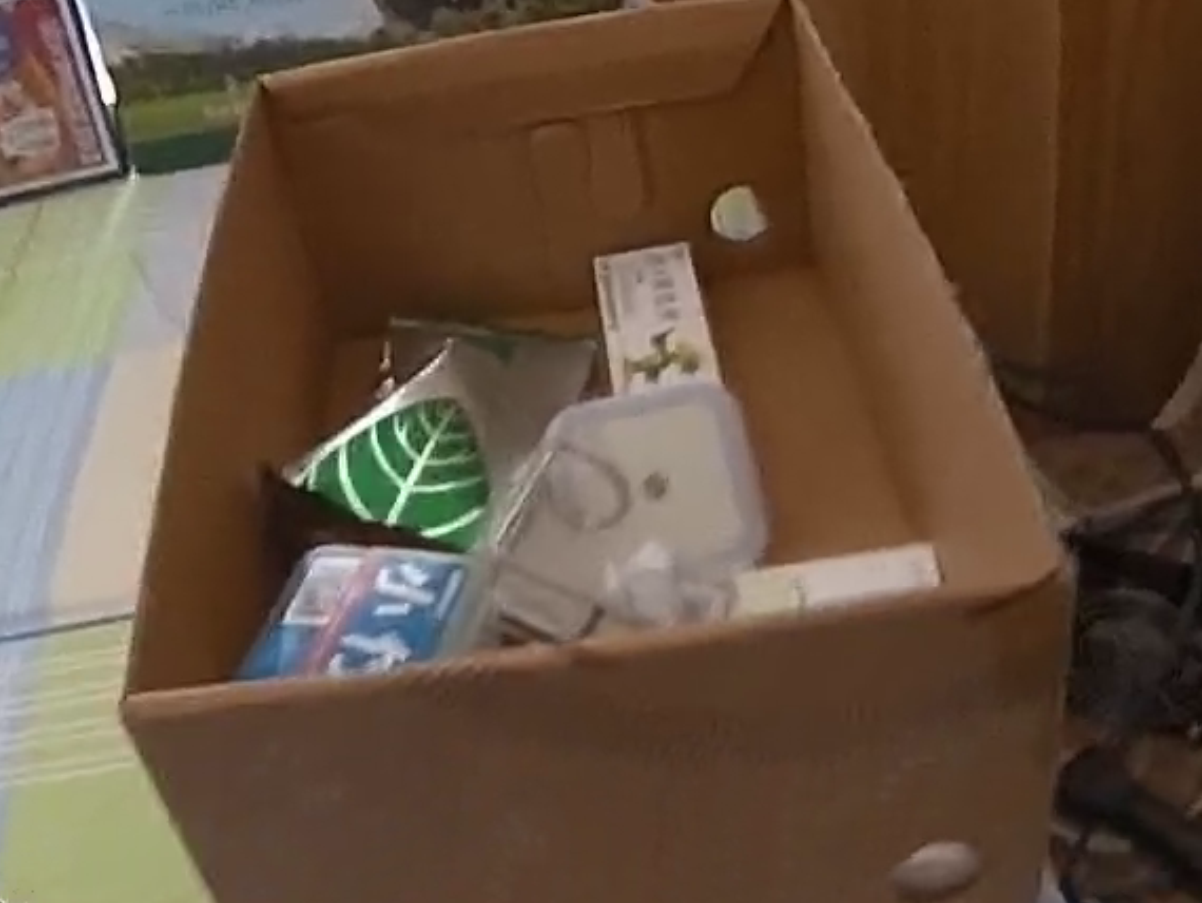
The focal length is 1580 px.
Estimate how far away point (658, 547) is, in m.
0.458
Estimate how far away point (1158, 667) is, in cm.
80.7
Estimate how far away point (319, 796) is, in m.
0.357
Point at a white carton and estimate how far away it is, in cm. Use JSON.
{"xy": [658, 319], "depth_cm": 59.7}
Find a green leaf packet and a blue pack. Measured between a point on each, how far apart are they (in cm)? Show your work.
Green leaf packet: pixel (410, 477), depth ≈ 49.8 cm
Blue pack: pixel (367, 610), depth ≈ 41.1 cm
Gap across the image ≈ 3.8 cm
Depth gap = 49.8 − 41.1 = 8.7 cm
Straight-line distance = √(gap across the image² + depth gap²) = √(3.8² + 8.7²) = 9.5 cm
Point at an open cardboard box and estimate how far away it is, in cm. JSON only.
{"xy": [606, 800], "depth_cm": 36.3}
